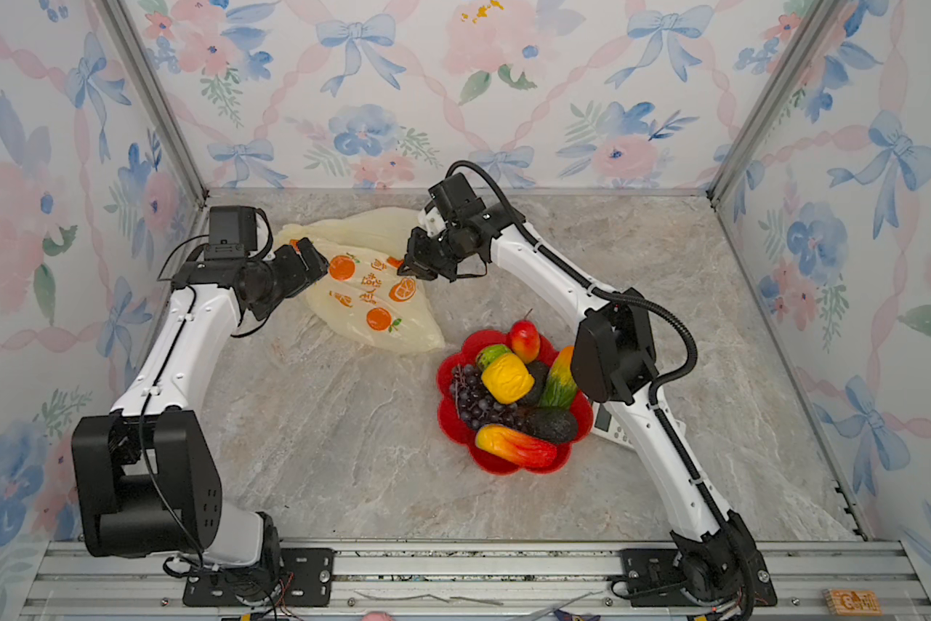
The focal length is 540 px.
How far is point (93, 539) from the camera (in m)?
0.435
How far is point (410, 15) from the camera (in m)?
0.976
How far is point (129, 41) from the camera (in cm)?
96.1
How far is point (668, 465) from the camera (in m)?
0.666
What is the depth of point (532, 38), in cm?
100.8
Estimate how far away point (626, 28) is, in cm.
99.4
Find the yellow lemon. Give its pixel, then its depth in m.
(508, 379), 0.833 m
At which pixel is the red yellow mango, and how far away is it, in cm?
(507, 443), 81.0 cm
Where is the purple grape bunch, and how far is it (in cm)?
(474, 401), 88.3 cm
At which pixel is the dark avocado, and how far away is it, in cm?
(555, 423), 82.9 cm
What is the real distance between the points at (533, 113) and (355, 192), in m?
0.437
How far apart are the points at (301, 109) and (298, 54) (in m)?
0.122
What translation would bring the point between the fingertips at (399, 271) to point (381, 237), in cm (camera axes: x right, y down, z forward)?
-3.7, -6.4, 6.2
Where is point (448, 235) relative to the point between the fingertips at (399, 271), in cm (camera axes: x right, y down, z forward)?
8.6, -6.4, -12.1
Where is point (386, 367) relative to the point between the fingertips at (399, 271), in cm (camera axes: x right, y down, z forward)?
-2.2, 16.9, -3.2
